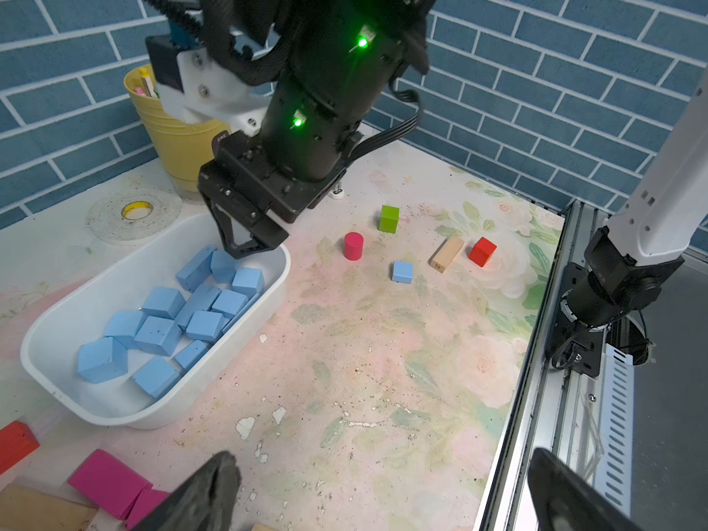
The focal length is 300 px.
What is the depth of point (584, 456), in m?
0.351
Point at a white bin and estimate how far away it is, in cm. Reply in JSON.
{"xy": [114, 402], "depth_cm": 30.9}
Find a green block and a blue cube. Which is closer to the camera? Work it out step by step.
Green block: at (388, 222), depth ≈ 50.4 cm
Blue cube: at (102, 356), depth ≈ 30.1 cm
Comparison: 30.1 < 50.4
Closer: blue cube
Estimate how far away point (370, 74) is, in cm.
14.9
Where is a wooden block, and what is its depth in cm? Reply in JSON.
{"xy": [450, 248], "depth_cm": 50.3}
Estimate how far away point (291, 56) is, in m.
0.153
